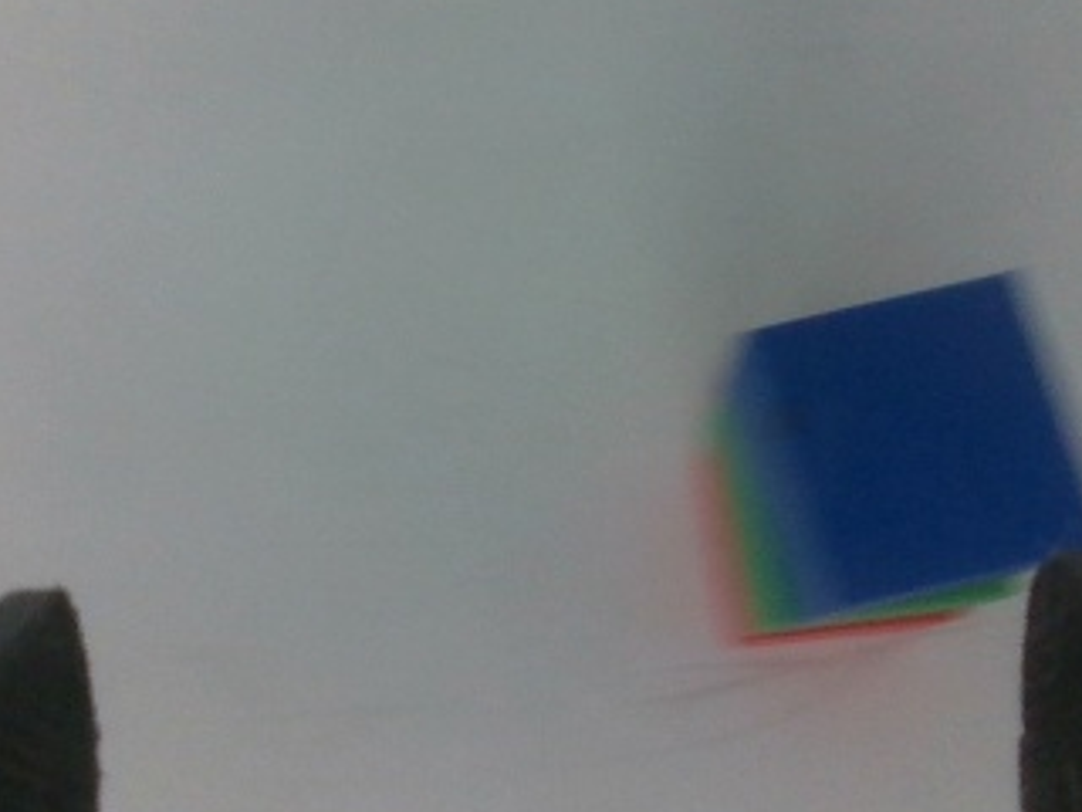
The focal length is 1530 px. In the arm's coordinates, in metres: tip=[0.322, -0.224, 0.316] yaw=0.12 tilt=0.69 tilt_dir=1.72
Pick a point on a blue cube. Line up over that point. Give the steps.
Blue cube: pixel (921, 438)
Spot straight below the gripper: (599, 748)
Error right in the image ≈ 0.060 m
Error up in the image ≈ 0.048 m
Image right, in the arm's axes = (cos(yaw), sin(yaw)) = (cos(0.12), sin(0.12)) = (0.993, 0.120)
Image up, in the arm's axes = (-sin(yaw), cos(yaw)) = (-0.120, 0.993)
Move = error right × image right + error up × image up = 0.060 × (0.993, 0.120) + 0.048 × (-0.120, 0.993) = (0.054, 0.055) m
Goal = tip + move = (0.322, -0.224) + (0.054, 0.055) = (0.376, -0.169) m
Length of the move = √(0.054² + 0.055²) = 0.077 m
Lined up already (within 0.02 m)? 0.077 ≥ 0.02, so no
